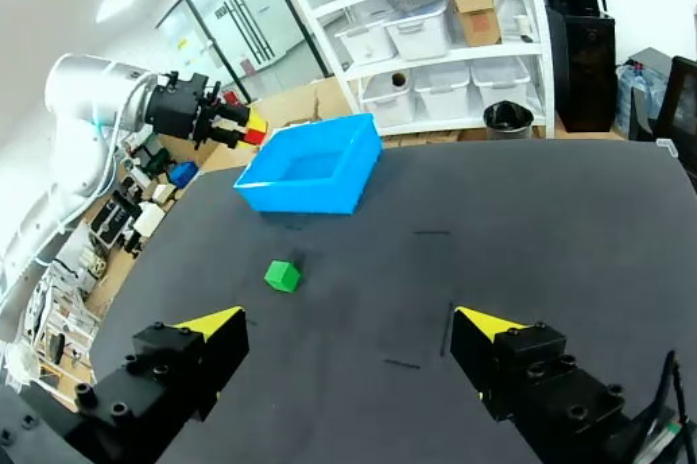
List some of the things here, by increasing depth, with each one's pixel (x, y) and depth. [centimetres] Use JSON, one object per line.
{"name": "green cube", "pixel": [282, 275], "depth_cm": 34.6}
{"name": "blue plastic bin", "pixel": [326, 166], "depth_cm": 52.6}
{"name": "white metal shelf", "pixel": [459, 51], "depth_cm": 113.5}
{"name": "clear plastic storage box", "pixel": [506, 78], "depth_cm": 123.8}
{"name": "black trash can", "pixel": [504, 119], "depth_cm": 125.2}
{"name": "clear plastic storage box", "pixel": [368, 42], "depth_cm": 130.0}
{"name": "clear plastic storage box", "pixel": [442, 88], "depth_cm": 133.9}
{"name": "clear plastic storage box", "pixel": [390, 104], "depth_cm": 152.8}

